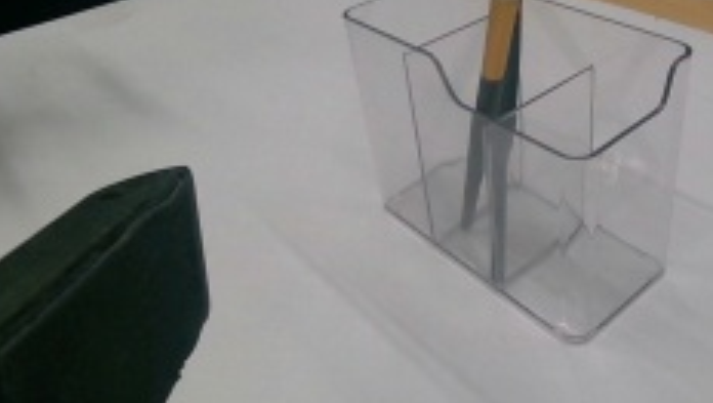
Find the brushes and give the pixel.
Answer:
(505, 38)

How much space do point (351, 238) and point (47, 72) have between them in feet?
1.06

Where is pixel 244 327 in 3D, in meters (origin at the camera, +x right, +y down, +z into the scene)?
(-0.044, 0.051, 0.289)

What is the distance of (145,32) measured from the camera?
22.00 inches

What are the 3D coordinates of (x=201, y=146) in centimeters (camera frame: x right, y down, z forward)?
(-8.8, -3.3, 40.9)

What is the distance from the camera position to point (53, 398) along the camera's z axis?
0.07 m

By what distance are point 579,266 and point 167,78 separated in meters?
0.36

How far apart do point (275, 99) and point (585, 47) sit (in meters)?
0.24

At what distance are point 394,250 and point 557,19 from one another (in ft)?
0.41

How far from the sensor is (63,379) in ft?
0.23

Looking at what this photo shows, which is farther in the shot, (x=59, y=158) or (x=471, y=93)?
(x=59, y=158)

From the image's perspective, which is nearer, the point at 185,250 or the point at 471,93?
the point at 185,250

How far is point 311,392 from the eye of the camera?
25.7 cm

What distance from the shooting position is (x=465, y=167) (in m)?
0.25

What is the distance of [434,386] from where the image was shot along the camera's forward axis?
0.811 ft

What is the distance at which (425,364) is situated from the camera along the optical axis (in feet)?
0.84

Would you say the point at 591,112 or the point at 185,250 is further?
the point at 591,112

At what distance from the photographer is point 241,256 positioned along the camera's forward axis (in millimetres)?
324

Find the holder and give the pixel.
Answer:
(517, 152)
